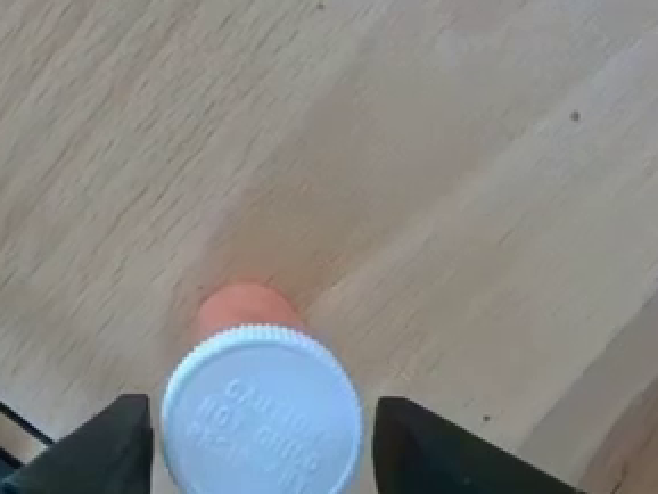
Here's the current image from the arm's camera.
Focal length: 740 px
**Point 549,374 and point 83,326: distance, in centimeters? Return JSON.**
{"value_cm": 10}

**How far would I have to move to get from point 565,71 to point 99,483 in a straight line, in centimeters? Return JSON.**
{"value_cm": 13}

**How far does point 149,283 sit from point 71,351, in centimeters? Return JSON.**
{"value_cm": 2}

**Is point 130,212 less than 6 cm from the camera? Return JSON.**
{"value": false}

